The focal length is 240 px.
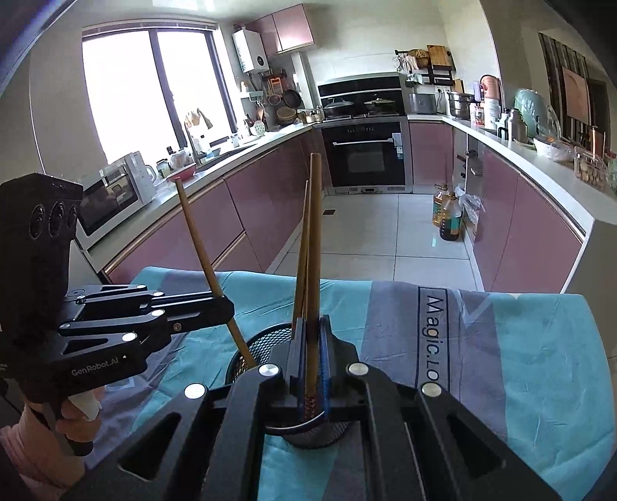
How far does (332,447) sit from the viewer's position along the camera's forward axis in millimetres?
169

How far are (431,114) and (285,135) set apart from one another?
1.340m

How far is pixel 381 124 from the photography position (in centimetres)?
175.6

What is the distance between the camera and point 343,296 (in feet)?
0.986

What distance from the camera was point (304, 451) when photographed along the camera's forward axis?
170 millimetres

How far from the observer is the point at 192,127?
1189 millimetres

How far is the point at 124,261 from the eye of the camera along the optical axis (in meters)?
0.605

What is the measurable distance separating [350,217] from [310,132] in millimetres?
922

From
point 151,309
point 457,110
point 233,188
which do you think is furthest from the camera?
point 457,110

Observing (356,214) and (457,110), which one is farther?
(356,214)

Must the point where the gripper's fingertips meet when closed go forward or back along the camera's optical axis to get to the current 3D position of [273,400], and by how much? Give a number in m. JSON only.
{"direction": "back", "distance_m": 0.061}

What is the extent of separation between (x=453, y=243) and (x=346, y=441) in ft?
5.267

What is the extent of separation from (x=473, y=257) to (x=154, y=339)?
5.037 feet

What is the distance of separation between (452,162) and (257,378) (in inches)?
82.57

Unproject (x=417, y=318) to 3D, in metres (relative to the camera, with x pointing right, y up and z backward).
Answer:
(0.124, -0.059, -0.251)

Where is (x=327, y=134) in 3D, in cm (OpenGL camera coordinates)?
(16.2, 125.0, -198.4)

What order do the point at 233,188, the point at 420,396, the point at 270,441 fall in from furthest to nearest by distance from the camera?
1. the point at 233,188
2. the point at 270,441
3. the point at 420,396

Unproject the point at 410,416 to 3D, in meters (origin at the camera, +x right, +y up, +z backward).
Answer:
(0.034, -0.050, -0.063)

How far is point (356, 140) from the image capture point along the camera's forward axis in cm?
193.5

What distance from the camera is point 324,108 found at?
2.010 m

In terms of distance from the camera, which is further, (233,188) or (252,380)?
(233,188)

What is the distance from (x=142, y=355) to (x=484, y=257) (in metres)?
1.297

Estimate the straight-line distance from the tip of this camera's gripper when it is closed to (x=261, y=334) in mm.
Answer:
65

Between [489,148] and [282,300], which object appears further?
[489,148]

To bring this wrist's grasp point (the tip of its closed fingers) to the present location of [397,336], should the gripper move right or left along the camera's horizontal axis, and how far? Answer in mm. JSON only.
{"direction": "right", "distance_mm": 95}

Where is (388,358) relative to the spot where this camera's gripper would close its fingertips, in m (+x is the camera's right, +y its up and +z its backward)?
(0.081, -0.059, -0.097)

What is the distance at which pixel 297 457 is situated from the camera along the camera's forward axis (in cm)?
16.6
